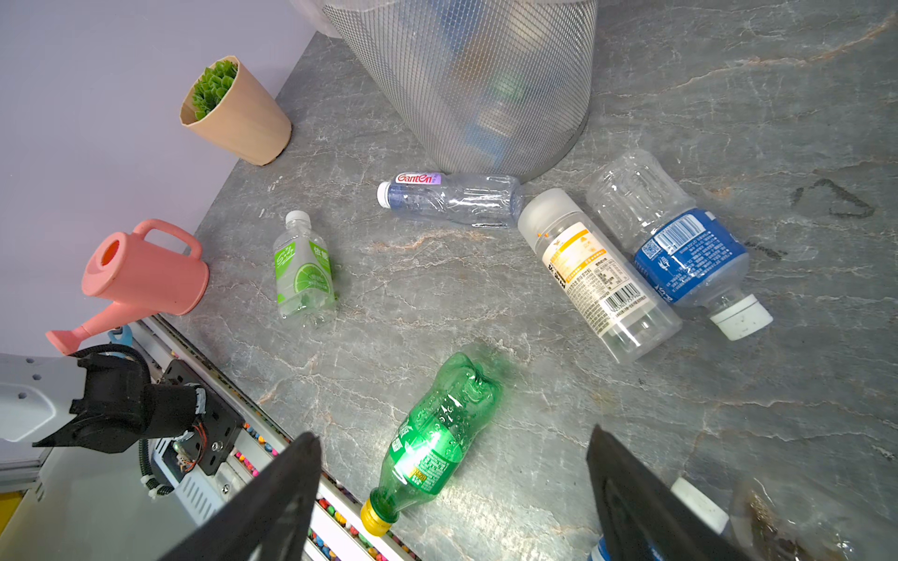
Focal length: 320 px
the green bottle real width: 6 cm
